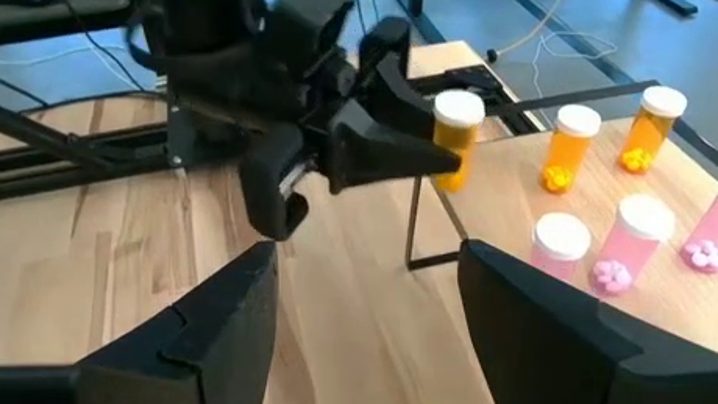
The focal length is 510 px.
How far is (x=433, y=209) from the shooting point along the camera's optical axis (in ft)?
1.85

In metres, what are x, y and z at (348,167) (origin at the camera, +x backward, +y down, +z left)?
(-0.309, -0.021, 0.007)

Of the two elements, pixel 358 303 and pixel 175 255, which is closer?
pixel 358 303

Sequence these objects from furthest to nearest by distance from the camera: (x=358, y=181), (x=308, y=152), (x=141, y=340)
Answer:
1. (x=358, y=181)
2. (x=308, y=152)
3. (x=141, y=340)

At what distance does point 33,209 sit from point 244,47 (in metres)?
0.39

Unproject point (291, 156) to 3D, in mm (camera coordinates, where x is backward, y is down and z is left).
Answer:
(-282, -26, 38)

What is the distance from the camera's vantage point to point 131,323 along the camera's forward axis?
460 millimetres

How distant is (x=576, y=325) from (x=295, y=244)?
18.46 inches

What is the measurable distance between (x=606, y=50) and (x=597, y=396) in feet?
8.96

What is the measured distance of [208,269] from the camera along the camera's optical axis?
1.656 ft

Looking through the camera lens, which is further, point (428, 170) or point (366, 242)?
point (366, 242)

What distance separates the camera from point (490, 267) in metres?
0.09

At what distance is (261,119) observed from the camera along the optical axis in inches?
13.14

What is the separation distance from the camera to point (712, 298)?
0.31m

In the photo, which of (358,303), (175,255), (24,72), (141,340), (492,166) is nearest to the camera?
(141,340)

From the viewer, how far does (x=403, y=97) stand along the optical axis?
336 mm

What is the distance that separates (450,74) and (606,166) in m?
0.36

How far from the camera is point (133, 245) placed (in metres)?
0.52

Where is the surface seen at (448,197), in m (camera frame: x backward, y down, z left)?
(-0.372, -0.004, -0.064)

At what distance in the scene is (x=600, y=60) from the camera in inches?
93.47

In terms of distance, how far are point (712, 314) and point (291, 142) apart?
0.26 m

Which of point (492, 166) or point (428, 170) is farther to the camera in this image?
point (492, 166)

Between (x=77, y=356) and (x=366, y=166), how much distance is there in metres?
0.32
